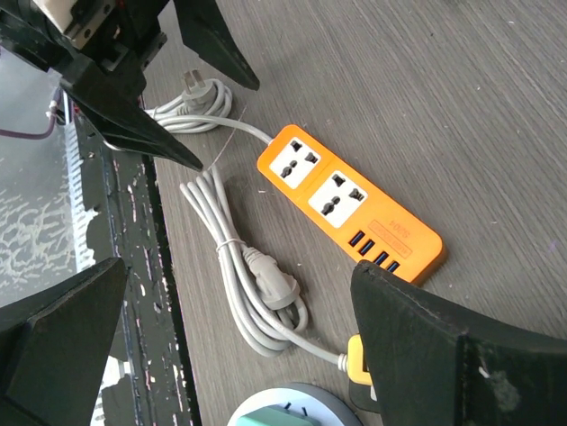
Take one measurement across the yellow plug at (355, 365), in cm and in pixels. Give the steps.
True size: about 2.4 cm
Opposite edges: (349, 339), (361, 384)
Apparent size = sqrt((361 - 349)^2 + (384 - 339)^2) = 47 px
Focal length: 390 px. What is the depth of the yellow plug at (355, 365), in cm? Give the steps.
Depth = focal length * true size / apparent size = 390 * 2.4 / 47 = 19.9 cm
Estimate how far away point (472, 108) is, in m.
0.283
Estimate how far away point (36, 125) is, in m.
0.604
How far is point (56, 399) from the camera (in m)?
0.096
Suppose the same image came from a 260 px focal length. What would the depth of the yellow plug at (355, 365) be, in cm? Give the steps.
Depth = focal length * true size / apparent size = 260 * 2.4 / 47 = 13.3 cm
